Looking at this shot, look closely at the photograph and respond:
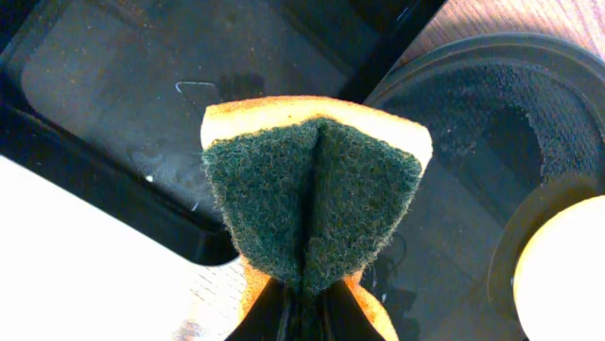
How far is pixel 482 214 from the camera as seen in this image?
28.0 centimetres

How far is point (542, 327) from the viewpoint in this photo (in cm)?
30.9

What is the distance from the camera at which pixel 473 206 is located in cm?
27.6

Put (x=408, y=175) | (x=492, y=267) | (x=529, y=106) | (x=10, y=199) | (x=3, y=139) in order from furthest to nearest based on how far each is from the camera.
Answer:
1. (x=492, y=267)
2. (x=529, y=106)
3. (x=10, y=199)
4. (x=3, y=139)
5. (x=408, y=175)

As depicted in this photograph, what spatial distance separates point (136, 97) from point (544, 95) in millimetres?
320

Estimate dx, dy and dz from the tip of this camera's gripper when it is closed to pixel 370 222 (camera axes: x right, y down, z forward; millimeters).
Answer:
(16, -22, -23)

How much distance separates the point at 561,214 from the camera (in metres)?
0.293

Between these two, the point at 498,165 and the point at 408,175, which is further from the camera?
the point at 498,165

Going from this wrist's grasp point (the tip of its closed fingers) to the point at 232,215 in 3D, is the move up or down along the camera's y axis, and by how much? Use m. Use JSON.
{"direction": "up", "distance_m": 0.024}

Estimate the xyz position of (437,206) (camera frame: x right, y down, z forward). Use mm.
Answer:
(116, 31, 268)

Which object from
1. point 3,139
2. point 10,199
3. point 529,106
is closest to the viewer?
point 3,139

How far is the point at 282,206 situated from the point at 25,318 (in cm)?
26.9

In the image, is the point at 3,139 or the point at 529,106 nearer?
the point at 3,139

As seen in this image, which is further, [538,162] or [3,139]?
[538,162]

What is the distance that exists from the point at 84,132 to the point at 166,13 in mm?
93

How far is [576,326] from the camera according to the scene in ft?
1.032

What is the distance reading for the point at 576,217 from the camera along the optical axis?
28.9 centimetres

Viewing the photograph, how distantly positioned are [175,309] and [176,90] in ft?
0.559

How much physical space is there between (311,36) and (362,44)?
0.124ft

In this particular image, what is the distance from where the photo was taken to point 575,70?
9.94 inches

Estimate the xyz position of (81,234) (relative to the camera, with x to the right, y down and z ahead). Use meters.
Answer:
(-0.158, 0.045, 0.215)

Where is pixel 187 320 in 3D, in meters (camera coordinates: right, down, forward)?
(-0.096, 0.122, 0.250)

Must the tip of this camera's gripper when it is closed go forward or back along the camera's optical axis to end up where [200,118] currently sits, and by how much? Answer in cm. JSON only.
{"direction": "forward", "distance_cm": 11.5}

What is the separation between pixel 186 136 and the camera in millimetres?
212

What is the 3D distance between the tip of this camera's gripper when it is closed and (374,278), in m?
0.201

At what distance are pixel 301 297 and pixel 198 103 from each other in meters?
0.169

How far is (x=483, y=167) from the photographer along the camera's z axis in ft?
0.876
